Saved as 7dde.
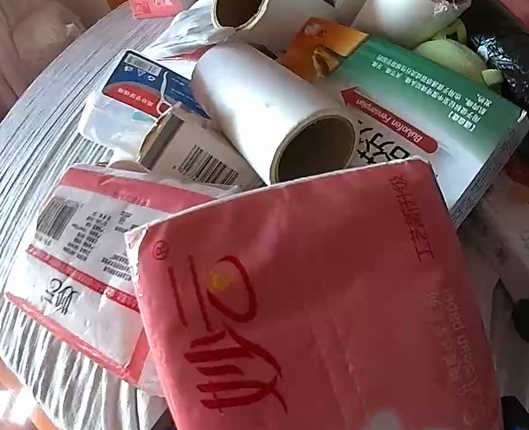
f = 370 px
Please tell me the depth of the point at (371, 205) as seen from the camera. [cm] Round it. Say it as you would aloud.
nine centimetres
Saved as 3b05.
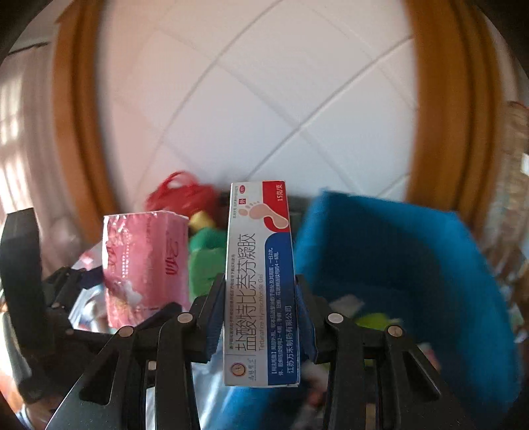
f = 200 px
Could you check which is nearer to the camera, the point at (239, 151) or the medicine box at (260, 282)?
the medicine box at (260, 282)
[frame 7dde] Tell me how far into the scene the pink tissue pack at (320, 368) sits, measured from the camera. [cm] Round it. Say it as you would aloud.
eight centimetres
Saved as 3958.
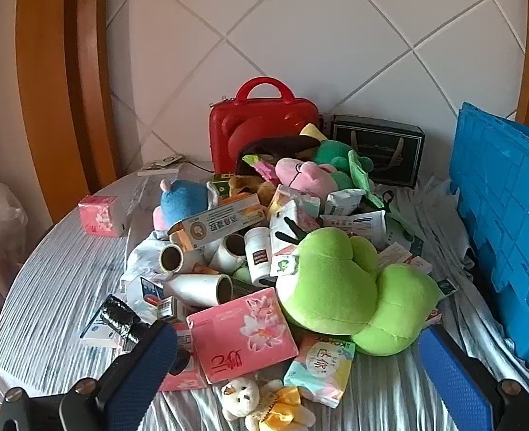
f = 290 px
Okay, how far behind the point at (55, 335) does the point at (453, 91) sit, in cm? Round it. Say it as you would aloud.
thirty-nine centimetres
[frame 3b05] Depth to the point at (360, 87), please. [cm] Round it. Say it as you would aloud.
fifty-three centimetres
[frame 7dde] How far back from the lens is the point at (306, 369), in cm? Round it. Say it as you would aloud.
eight centimetres
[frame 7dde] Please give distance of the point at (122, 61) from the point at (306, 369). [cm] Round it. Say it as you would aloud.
nineteen centimetres
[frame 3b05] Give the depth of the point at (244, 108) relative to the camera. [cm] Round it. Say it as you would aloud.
sixty-six centimetres
